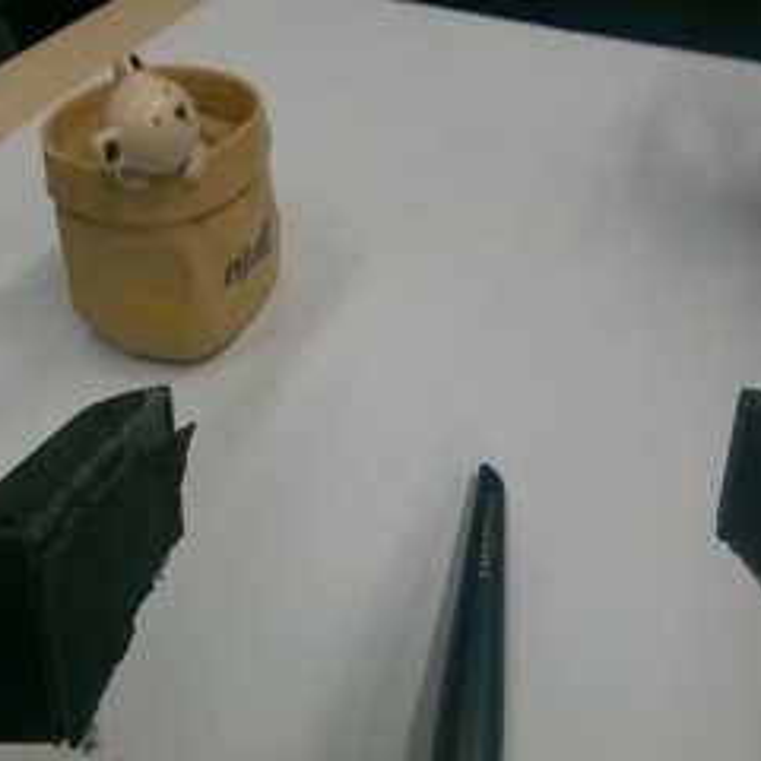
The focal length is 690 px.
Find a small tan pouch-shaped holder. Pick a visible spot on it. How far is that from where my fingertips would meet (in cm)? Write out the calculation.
Where the fingertips would meet: at (448, 426), depth ~ 11.4 cm
Small tan pouch-shaped holder: at (169, 245), depth ~ 22.1 cm
Forward = object depth - fingertip depth = 22.1 - 11.4 = 10.7 cm
Right of the fingertips ~ -8.0 cm
Down from the fingertips ~ -5.1 cm
Straight-line distance = sqrt(forward**2 + right**2 + down**2) = sqrt(10.7**2 + (-8.0)**2 + (-5.1)**2) = 14.3 cm
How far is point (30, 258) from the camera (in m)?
0.294
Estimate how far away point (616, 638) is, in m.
0.197
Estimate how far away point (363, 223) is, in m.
0.322
